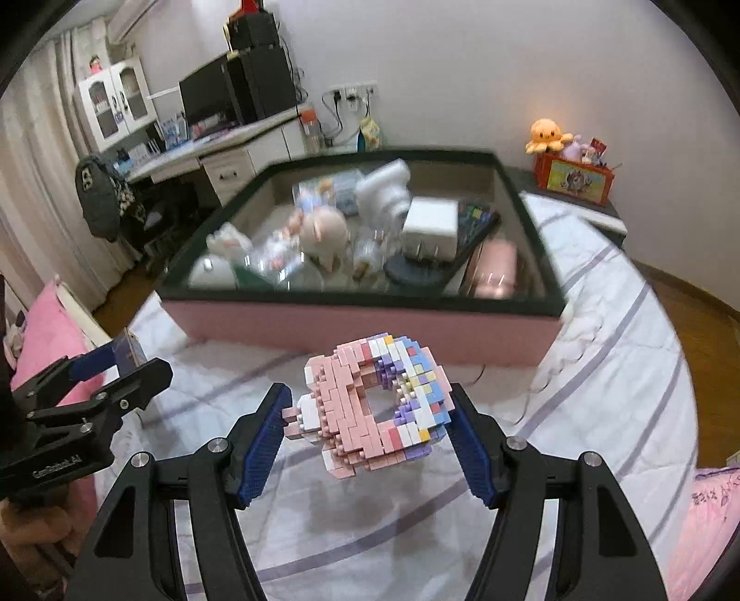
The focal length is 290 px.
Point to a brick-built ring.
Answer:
(374, 407)

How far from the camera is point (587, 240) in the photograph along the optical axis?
0.222 meters

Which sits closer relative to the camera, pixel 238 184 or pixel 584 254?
pixel 584 254

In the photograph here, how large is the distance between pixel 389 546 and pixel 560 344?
163 millimetres

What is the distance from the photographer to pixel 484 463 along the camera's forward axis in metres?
0.066

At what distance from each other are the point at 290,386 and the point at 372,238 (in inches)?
5.16

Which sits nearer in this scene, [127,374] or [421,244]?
[127,374]

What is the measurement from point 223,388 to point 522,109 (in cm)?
137.1

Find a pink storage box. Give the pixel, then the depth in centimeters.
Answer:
[361, 328], 15.9 centimeters

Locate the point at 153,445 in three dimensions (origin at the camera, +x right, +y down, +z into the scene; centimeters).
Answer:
(-15.5, 9.4, 15.2)

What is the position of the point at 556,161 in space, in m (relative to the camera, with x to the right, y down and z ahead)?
(0.728, -0.591, 0.779)

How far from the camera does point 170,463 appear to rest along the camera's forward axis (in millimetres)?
63

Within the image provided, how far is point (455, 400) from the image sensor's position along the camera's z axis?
0.314 ft

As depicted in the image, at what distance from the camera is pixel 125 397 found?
0.098m

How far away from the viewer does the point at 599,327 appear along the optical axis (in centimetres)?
16.2

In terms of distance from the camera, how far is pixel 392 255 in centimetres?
21.4

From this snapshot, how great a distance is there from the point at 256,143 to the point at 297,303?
112.5cm

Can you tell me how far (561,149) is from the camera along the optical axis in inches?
29.36

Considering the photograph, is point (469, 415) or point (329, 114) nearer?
point (469, 415)
